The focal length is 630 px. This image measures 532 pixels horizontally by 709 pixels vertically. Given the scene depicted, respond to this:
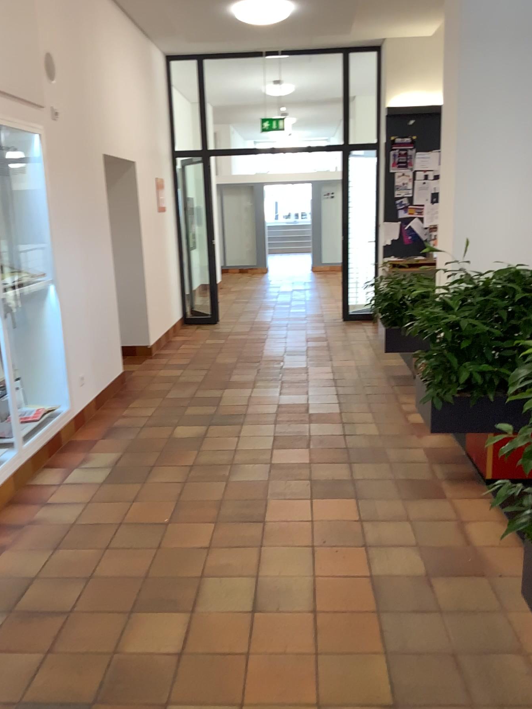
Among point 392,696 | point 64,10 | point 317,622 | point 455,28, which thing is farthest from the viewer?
point 64,10

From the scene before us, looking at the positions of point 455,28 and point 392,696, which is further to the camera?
point 455,28

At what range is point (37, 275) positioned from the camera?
4.41m

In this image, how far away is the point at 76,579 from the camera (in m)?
2.85

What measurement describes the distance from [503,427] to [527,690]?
0.94 m

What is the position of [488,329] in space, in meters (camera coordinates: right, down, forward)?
(1.20, -0.14, 3.43)

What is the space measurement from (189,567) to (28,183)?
286cm

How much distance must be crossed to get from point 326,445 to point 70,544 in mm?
1815

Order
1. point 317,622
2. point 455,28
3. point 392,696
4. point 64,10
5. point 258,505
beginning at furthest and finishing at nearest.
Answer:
1. point 64,10
2. point 455,28
3. point 258,505
4. point 317,622
5. point 392,696

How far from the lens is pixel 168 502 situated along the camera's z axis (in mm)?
3573

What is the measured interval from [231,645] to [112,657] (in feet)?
1.45

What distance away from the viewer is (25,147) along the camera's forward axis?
4282 millimetres

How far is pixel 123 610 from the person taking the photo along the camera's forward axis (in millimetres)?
2636

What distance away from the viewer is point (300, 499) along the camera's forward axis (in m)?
3.56

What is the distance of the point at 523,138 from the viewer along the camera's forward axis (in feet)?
13.6

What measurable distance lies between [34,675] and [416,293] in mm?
2872

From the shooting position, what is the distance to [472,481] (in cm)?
366

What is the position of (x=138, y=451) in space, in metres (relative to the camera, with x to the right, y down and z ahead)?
(-0.86, 0.66, 4.32)

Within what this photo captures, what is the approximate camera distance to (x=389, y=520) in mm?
3286

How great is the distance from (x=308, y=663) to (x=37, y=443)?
255 centimetres

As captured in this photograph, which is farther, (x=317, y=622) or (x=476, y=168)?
(x=476, y=168)

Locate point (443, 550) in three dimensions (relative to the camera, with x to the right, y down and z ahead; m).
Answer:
(0.83, 0.92, 2.99)

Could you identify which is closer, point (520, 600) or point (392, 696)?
point (392, 696)
